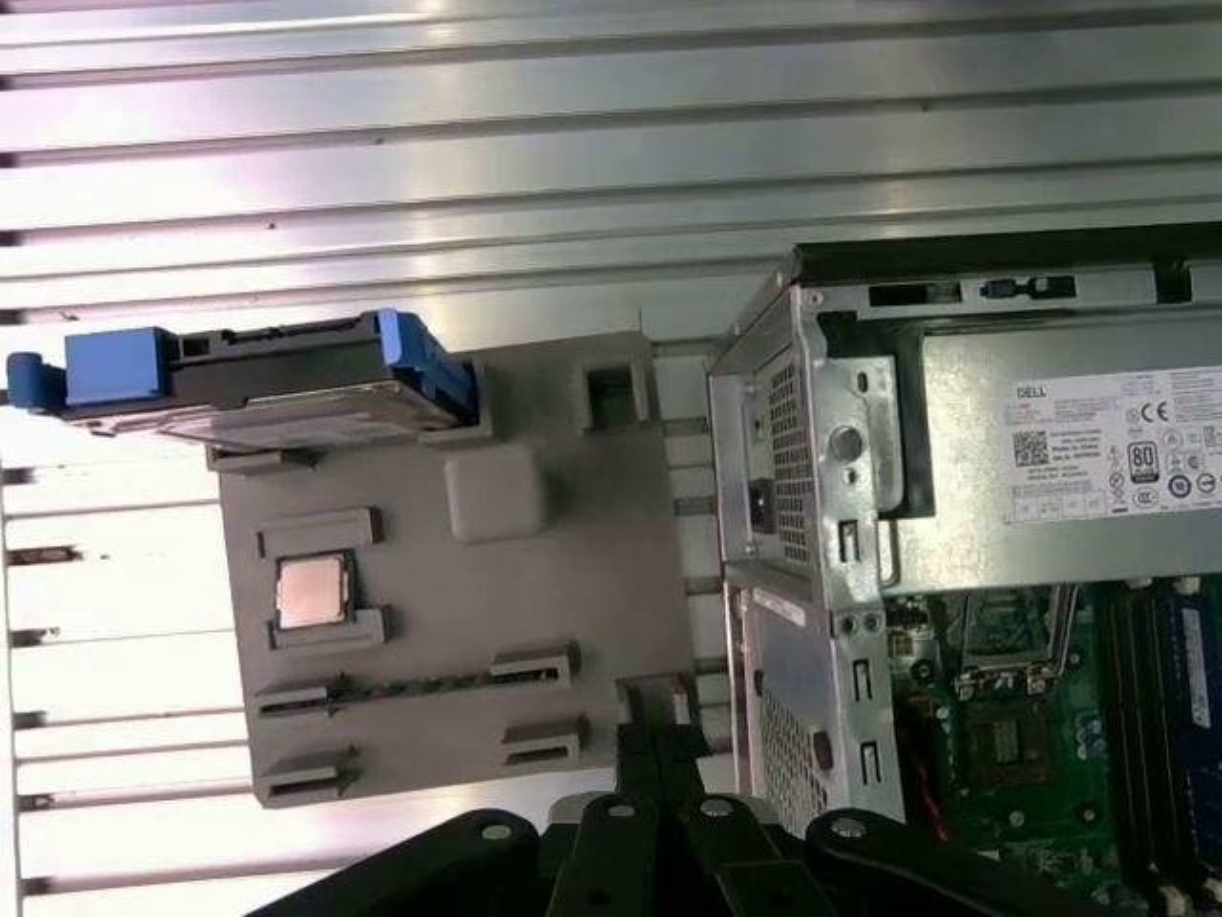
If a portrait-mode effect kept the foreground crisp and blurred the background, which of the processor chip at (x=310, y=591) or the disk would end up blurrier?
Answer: the processor chip
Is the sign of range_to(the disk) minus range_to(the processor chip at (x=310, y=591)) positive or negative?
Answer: negative
